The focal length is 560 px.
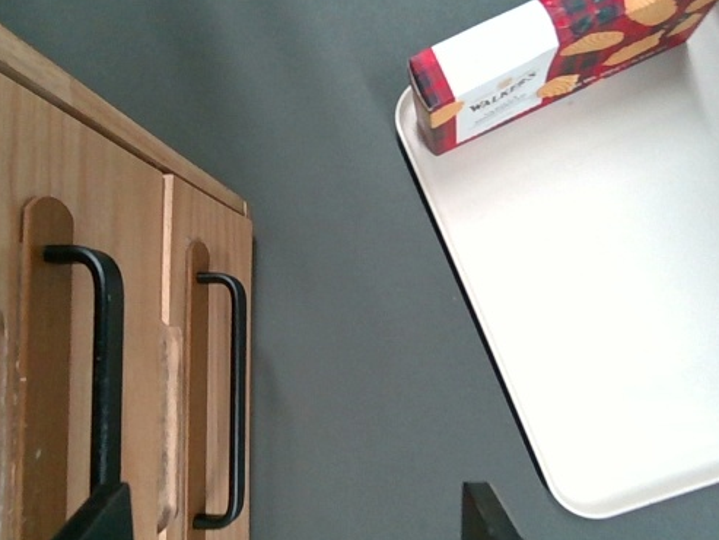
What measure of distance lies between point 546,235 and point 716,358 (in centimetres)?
15.7

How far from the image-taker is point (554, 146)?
0.471 metres

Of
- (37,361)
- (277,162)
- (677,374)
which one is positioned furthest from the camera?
(277,162)

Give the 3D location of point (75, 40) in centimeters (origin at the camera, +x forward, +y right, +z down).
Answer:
(55.2, -28.3, -22.9)

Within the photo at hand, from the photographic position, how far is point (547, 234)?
0.466 meters

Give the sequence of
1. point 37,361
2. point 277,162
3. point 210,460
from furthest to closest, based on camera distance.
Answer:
point 277,162 → point 210,460 → point 37,361

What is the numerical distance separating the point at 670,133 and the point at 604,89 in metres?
0.061

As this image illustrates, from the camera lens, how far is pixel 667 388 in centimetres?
44.2

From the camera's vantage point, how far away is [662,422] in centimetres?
44.0

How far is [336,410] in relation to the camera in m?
0.479

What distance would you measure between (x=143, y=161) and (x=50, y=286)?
0.122 m

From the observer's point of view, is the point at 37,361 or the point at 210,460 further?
the point at 210,460

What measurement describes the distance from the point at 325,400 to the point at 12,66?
34.4 cm

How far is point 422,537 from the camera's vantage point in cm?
45.7

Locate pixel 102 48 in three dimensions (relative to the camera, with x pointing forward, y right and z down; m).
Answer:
(0.546, -0.253, -0.217)

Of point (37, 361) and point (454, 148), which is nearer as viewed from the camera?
point (37, 361)

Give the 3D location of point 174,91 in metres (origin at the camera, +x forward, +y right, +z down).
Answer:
(0.530, -0.176, -0.169)

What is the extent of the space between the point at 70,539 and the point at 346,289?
385mm

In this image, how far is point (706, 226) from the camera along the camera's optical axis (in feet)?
1.476

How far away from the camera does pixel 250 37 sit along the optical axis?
1.720 feet

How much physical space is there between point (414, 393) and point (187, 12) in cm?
41.2

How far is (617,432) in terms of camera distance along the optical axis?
0.444m

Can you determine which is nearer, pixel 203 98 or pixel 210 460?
pixel 210 460
